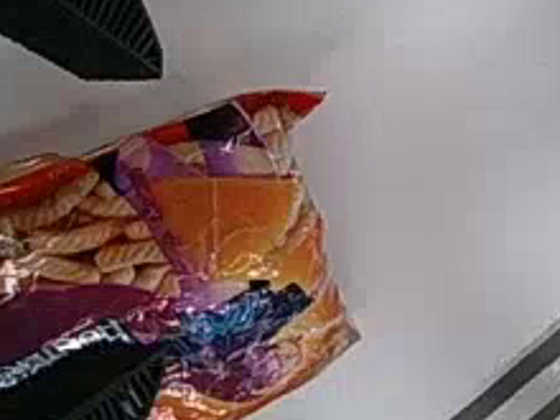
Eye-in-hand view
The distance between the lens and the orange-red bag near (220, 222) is 23.0 centimeters.
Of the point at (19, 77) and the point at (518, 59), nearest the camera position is the point at (19, 77).
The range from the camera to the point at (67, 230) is 21.5 centimeters.
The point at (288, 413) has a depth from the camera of 44.0 centimeters.
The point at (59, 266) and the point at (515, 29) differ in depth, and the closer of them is the point at (59, 266).
